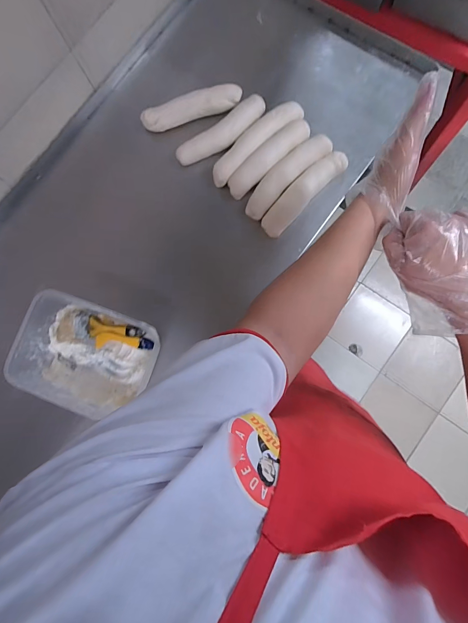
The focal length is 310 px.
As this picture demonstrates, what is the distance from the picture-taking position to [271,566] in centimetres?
16.2

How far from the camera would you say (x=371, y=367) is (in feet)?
4.677

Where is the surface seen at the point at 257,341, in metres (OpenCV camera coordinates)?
(0.023, 0.029, 0.298)

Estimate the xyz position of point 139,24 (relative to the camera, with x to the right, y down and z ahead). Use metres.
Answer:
(-0.228, -0.689, 0.734)

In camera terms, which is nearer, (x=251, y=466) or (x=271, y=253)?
(x=251, y=466)

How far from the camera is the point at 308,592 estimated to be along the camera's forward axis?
160 mm

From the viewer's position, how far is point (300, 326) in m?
0.339

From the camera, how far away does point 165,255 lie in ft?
2.478

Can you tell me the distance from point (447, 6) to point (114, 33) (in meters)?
0.905

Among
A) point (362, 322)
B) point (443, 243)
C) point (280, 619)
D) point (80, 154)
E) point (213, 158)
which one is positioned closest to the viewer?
point (280, 619)

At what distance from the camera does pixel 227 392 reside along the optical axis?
246 millimetres

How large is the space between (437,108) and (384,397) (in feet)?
3.916

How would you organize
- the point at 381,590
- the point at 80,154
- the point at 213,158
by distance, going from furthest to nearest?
the point at 80,154 → the point at 213,158 → the point at 381,590

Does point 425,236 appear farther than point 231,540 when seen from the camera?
Yes

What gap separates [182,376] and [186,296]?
1.767 feet

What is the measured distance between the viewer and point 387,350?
1.415m

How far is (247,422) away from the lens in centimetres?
22.3

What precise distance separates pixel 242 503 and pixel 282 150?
2.220 ft

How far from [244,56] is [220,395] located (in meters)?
0.868

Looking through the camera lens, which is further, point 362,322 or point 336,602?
point 362,322

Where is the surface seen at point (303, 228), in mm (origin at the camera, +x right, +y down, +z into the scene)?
(164, -196, 723)

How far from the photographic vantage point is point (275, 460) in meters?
0.216
